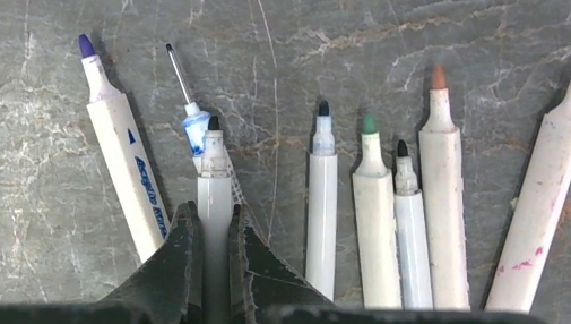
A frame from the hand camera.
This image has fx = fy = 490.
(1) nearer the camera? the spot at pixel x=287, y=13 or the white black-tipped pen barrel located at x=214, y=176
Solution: the white black-tipped pen barrel located at x=214, y=176
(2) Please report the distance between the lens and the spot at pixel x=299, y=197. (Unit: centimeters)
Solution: 16.6 centimeters
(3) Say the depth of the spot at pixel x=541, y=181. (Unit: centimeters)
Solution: 17.0 centimeters
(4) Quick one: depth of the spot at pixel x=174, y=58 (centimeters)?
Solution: 15.1 centimeters
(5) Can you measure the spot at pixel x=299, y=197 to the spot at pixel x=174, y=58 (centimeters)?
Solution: 6.1 centimeters
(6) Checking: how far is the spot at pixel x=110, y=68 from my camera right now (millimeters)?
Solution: 149 millimeters
